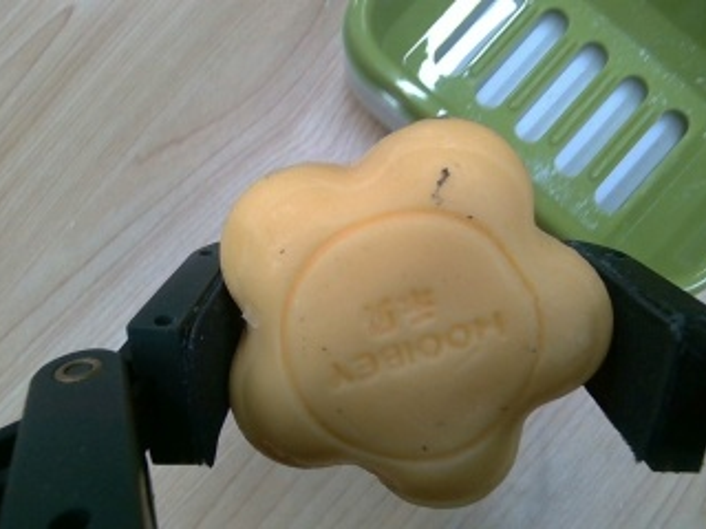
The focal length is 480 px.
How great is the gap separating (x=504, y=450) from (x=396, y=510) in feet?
0.36

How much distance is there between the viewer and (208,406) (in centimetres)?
7.0

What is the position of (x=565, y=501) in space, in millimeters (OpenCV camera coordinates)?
(71, 79, 159)

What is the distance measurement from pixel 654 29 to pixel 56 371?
0.603 ft

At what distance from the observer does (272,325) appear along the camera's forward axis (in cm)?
6.5

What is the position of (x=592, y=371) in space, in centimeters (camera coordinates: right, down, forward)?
(3.6, 1.6, 7.2)

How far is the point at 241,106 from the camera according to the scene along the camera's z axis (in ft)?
0.56

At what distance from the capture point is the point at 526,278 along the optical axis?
0.06 metres

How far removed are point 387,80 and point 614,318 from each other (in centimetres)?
9.0

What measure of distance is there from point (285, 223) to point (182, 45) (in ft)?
0.46

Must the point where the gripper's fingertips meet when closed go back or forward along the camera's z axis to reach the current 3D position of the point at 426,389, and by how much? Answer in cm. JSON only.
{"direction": "back", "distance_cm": 4.9}

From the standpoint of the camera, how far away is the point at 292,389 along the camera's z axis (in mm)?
65

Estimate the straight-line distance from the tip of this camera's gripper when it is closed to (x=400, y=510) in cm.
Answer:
8.9

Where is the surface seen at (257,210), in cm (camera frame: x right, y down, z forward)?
(-1.3, -0.7, 6.6)

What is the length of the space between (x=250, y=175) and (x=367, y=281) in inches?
4.64

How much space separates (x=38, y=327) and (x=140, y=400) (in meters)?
0.13

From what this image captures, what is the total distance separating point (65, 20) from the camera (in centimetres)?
17.4

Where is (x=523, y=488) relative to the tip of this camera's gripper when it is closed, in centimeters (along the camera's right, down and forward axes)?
(4.7, 6.8, 4.6)

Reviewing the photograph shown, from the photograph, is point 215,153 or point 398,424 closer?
point 398,424

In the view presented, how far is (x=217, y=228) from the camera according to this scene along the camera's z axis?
0.17 meters

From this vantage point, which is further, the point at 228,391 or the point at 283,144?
the point at 283,144

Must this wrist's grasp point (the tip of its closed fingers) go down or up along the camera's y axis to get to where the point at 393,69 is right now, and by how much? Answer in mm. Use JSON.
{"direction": "up", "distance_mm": 62}

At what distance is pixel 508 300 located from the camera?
6.3cm

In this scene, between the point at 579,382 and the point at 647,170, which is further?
the point at 647,170

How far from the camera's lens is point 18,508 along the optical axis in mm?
45
